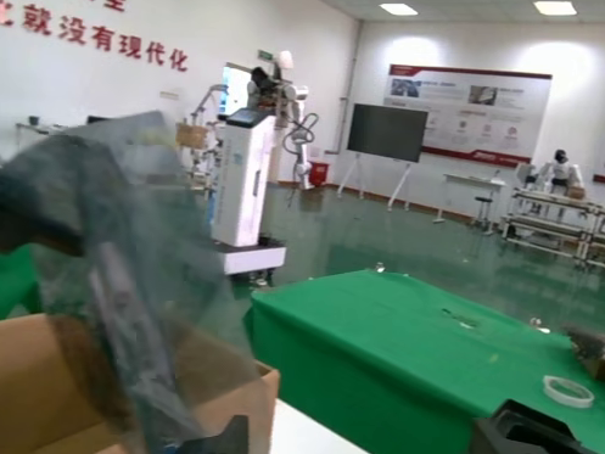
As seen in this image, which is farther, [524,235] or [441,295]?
[524,235]

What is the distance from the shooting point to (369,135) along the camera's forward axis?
7673mm

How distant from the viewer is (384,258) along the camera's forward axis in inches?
182.60

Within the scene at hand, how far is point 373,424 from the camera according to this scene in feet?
3.100

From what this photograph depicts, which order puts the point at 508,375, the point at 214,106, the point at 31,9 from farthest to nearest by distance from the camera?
the point at 214,106 → the point at 31,9 → the point at 508,375

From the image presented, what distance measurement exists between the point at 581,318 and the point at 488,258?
5.361 feet

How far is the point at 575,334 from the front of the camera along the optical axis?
1.078 metres

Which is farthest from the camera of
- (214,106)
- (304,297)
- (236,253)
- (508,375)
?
(214,106)

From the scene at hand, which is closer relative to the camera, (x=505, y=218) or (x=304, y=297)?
(x=304, y=297)

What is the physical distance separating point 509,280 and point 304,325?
13.122 ft

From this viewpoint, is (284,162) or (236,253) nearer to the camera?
(236,253)

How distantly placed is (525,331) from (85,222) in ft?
4.045

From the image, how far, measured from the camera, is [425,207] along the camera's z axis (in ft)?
24.600

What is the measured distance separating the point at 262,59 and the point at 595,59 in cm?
463.4

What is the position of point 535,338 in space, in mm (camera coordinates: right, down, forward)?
(595, 287, 1171)

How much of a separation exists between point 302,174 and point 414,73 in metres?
5.018

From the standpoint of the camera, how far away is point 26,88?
5.234 metres

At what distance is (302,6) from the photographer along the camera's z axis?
7.444 m

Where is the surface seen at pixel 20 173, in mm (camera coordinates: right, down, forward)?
(-128, -24, 225)

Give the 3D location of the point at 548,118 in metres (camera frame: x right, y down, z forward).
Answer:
(3.474, -1.534, 6.557)

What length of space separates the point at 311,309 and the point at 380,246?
4.038 meters

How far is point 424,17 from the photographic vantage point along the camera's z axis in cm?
744.3

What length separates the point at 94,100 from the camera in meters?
5.675
